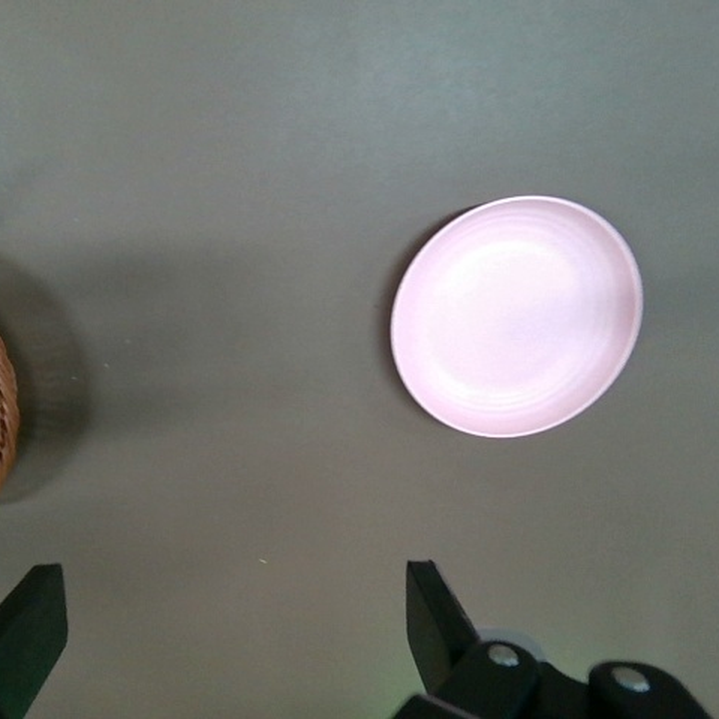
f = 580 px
1. To get the plate @ (519,306) more centred, should the arm rotate the camera a bit left?
no
2. Moving sideways, through which edge could the plate @ (519,306) leave the frame after the shorter trip: left or right?
right
